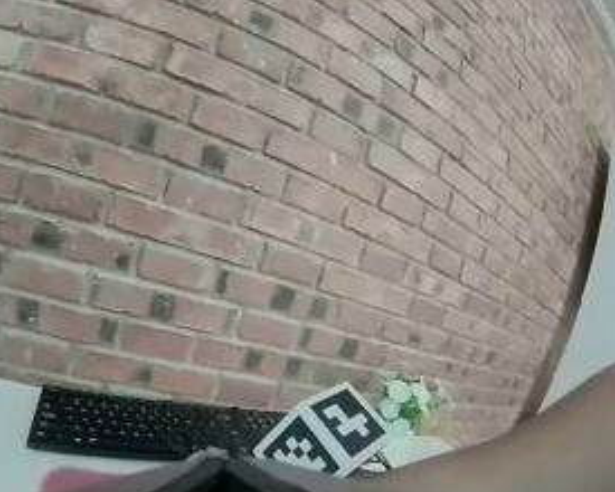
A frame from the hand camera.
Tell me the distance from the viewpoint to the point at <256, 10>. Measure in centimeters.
~48.7 centimeters
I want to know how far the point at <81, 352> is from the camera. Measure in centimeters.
~40.1 centimeters
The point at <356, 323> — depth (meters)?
~0.653 meters
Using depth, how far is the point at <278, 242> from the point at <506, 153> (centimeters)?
~67.4 centimeters
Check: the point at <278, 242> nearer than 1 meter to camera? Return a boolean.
true
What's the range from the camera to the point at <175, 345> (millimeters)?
~476 millimeters
